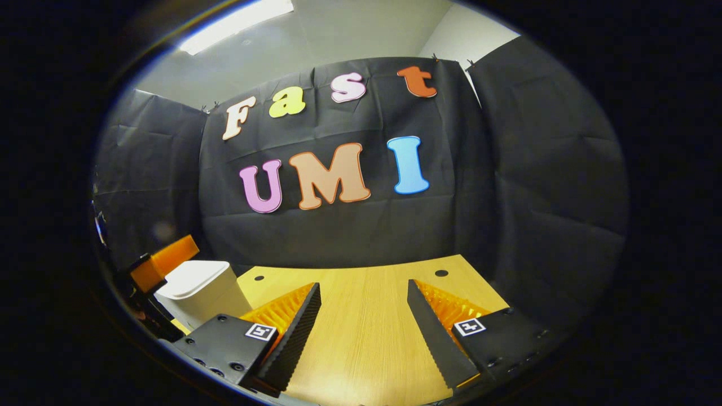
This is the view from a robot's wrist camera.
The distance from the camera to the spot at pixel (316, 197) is 86 cm.
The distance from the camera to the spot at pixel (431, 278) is 60 cm.
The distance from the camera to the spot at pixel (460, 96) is 69 cm.
